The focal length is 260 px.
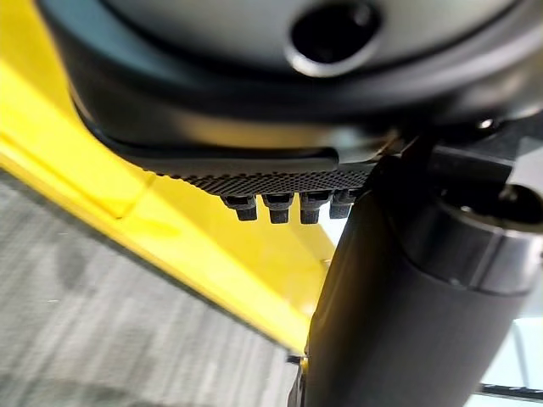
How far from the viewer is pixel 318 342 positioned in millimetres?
78

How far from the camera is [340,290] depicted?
71mm

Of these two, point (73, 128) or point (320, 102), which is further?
point (73, 128)

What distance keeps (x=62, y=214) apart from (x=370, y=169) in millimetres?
599

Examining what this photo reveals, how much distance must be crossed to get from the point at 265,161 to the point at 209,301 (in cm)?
74.0

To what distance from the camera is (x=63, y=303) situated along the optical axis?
0.47m

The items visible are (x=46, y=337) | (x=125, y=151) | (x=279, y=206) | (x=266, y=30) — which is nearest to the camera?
(x=266, y=30)

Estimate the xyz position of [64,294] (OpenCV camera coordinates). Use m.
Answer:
(-0.399, 0.144, 0.472)

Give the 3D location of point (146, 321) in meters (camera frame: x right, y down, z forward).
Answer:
(-0.305, 0.239, 0.584)

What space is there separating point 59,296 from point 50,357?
0.340 feet

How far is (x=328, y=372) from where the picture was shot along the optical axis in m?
0.07

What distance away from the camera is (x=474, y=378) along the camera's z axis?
6.5 cm

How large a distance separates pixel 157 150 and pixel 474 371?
0.10 metres

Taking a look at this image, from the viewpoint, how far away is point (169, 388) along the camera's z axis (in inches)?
23.86

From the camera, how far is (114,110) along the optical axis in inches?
2.17

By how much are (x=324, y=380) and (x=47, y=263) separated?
57.8 cm

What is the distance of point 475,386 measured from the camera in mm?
67

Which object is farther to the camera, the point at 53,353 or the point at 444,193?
the point at 53,353

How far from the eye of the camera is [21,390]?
0.41 meters

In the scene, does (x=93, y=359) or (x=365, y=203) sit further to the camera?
(x=93, y=359)

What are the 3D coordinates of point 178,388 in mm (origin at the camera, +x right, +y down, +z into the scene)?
(-248, 419, 624)

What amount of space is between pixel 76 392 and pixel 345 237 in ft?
2.10

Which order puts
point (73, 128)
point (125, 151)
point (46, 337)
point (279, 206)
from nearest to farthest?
point (125, 151) → point (279, 206) → point (73, 128) → point (46, 337)
